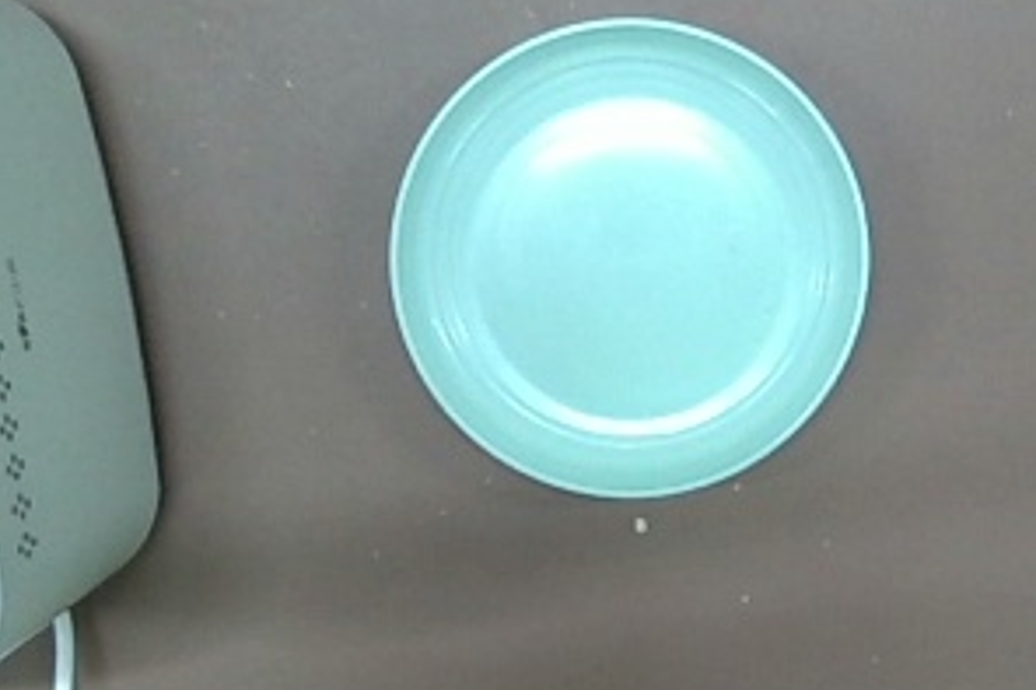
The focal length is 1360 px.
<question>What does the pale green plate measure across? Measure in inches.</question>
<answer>7.9 inches</answer>
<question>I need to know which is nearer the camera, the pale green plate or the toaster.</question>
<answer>The toaster</answer>
